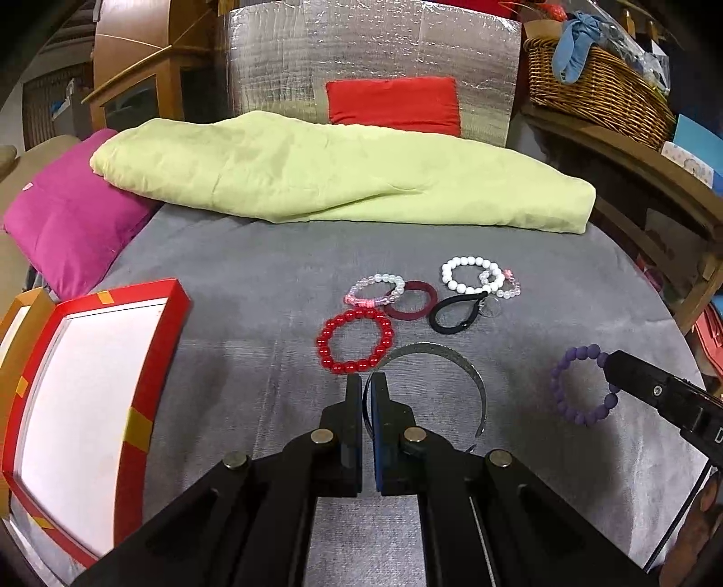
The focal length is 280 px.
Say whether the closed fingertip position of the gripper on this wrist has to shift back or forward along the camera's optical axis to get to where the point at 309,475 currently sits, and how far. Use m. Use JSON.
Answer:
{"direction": "back", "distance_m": 0.067}

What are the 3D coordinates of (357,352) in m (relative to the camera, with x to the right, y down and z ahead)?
(-0.003, 0.033, 0.213)

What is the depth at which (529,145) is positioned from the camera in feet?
2.506

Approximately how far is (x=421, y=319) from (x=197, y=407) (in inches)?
7.72

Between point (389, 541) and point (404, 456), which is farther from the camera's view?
point (389, 541)

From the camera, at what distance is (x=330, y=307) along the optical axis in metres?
0.247

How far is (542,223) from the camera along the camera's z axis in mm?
361

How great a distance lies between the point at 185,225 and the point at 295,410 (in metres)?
0.356

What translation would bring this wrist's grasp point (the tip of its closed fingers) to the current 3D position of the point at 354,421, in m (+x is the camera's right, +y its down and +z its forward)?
(-0.002, 0.003, -0.042)

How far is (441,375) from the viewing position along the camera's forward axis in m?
0.196

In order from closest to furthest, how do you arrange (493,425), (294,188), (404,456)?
(404,456)
(493,425)
(294,188)

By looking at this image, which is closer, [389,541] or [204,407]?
[389,541]

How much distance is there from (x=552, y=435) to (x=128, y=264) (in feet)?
1.707

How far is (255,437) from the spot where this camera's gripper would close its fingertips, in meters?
0.092

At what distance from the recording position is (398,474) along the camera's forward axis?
0.220ft

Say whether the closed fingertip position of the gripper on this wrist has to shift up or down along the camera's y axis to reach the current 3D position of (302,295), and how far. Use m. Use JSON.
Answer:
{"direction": "up", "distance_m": 0.048}

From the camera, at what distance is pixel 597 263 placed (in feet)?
1.074

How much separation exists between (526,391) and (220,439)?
228 millimetres

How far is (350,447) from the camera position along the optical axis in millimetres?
77

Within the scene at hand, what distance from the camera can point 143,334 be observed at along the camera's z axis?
20.5 centimetres

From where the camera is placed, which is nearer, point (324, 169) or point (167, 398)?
point (167, 398)

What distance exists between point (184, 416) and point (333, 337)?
137 mm

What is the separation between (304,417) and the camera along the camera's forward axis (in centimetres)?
17.5

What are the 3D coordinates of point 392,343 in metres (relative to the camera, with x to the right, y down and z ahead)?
(0.025, 0.026, 0.217)

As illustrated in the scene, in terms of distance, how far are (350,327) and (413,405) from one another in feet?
0.279

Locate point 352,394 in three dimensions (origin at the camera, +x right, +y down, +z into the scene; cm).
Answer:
(-0.3, 3.3, 10.3)

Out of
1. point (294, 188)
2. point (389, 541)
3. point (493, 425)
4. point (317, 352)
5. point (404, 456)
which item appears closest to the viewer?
point (404, 456)
